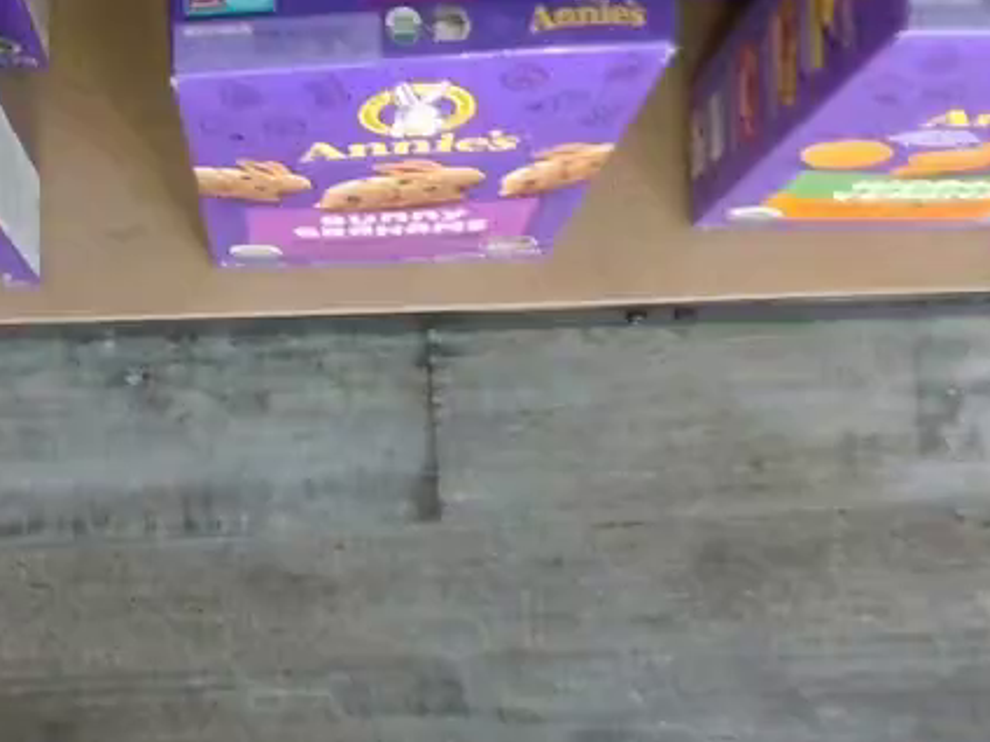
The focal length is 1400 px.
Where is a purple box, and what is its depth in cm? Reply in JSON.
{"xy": [388, 108], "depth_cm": 41.2}
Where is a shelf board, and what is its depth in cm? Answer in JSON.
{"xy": [122, 241], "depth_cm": 58.3}
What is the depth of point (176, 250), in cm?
58.3
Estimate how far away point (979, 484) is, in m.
0.651
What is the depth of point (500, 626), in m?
0.641
